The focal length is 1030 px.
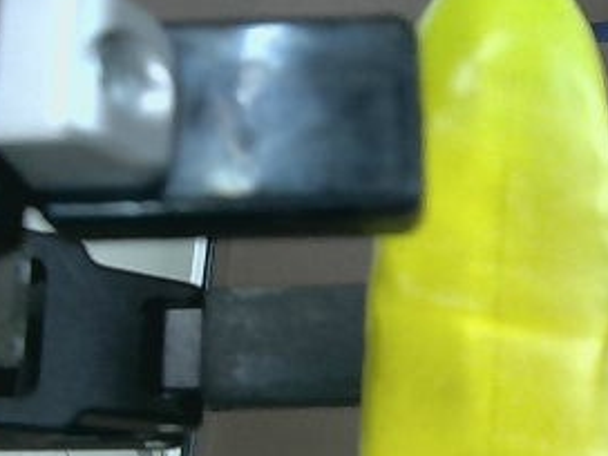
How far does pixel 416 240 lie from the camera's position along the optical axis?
106 mm

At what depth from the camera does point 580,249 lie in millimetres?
104

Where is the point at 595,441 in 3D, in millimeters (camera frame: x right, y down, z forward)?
(29, 22, 102)

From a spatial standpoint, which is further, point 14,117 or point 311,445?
point 311,445

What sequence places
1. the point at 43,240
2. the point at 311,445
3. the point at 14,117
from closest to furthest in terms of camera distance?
the point at 14,117 → the point at 43,240 → the point at 311,445

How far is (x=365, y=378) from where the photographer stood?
0.11 m

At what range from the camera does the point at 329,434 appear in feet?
1.74

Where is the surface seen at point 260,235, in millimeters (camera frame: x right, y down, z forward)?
(-4, 1, 99)

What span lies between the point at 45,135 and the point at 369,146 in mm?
28

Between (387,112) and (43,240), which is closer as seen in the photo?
(387,112)

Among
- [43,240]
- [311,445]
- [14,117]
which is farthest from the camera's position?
[311,445]

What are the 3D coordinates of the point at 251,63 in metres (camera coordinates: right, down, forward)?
(-0.005, -0.015, 0.097)

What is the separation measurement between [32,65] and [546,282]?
5.3cm

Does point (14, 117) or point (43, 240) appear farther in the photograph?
point (43, 240)

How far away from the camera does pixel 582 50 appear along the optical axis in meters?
0.11

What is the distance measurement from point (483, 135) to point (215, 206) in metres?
0.03

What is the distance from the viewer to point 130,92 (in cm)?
9.0

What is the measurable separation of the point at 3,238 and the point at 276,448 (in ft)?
1.54

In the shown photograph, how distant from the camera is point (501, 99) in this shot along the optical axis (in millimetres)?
105

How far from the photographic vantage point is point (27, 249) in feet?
0.55

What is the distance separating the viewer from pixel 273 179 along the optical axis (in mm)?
95

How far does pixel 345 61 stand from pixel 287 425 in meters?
0.47
